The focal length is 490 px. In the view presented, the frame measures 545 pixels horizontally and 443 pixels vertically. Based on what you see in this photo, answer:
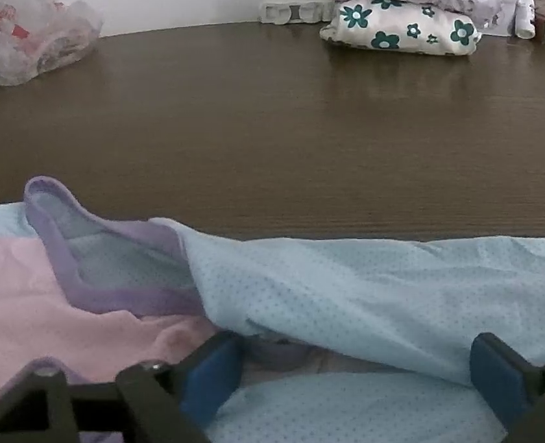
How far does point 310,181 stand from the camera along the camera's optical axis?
0.280m

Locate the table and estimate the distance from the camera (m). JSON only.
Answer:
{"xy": [357, 148], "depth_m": 0.308}

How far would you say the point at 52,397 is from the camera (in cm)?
8.4

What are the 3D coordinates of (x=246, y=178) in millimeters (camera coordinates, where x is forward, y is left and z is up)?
(286, 15, 25)

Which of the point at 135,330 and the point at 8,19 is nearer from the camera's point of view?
the point at 135,330

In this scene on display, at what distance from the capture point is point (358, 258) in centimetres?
20.7

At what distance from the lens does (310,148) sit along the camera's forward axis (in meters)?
0.314

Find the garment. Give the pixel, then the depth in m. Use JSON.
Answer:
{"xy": [409, 298], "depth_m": 0.170}

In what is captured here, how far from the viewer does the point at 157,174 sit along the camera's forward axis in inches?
11.87

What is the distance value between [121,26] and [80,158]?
488 millimetres

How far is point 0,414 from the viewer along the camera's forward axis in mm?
76

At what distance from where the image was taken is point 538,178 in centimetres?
26.6

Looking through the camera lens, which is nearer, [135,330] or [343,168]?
[135,330]

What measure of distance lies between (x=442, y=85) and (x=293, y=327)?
342 mm

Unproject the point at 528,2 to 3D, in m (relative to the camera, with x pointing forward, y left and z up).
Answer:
(0.564, -0.350, 0.317)

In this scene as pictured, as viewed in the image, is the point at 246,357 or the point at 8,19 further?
the point at 8,19

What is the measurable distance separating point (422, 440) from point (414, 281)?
0.231ft

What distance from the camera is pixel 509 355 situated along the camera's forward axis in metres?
0.112

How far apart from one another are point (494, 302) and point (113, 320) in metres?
0.148
